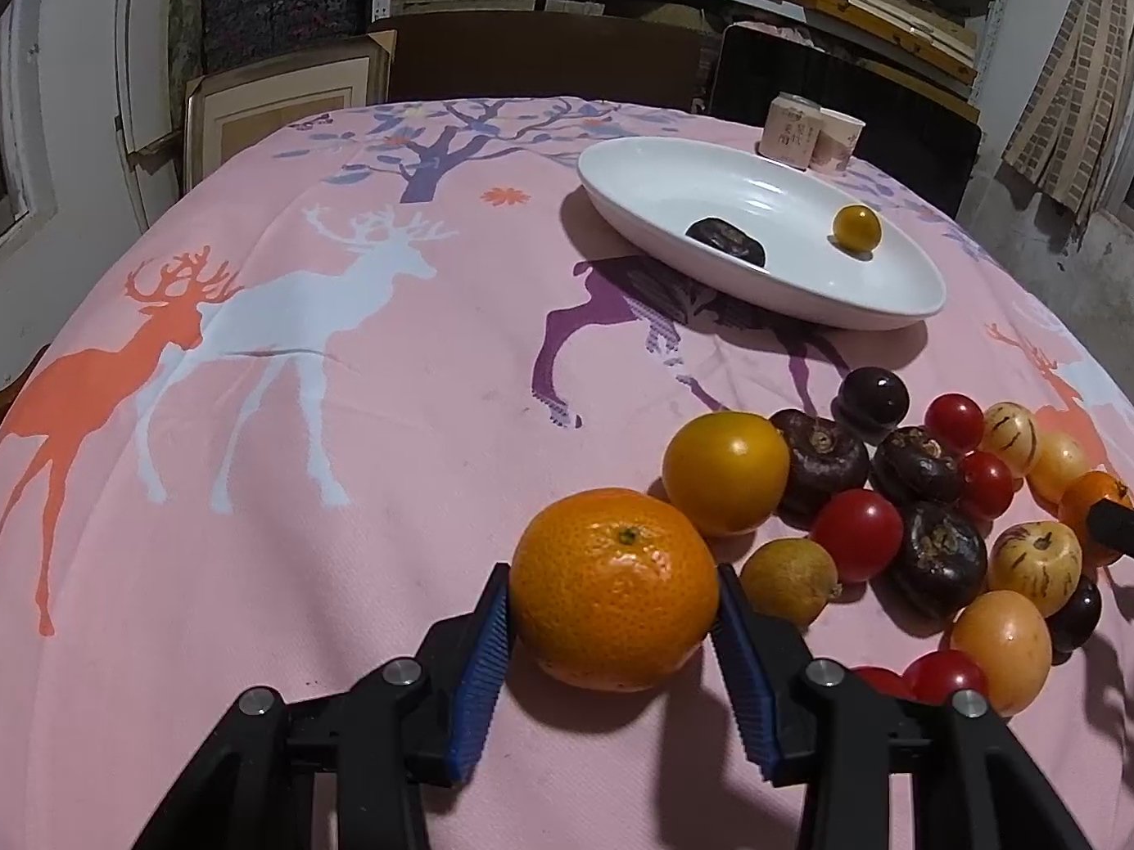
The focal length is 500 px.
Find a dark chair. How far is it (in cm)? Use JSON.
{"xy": [905, 126], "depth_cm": 113.4}
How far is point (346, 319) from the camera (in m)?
0.196
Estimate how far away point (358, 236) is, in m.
0.250
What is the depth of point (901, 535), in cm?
13.9
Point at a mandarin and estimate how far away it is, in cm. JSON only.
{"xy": [614, 590], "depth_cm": 9.5}
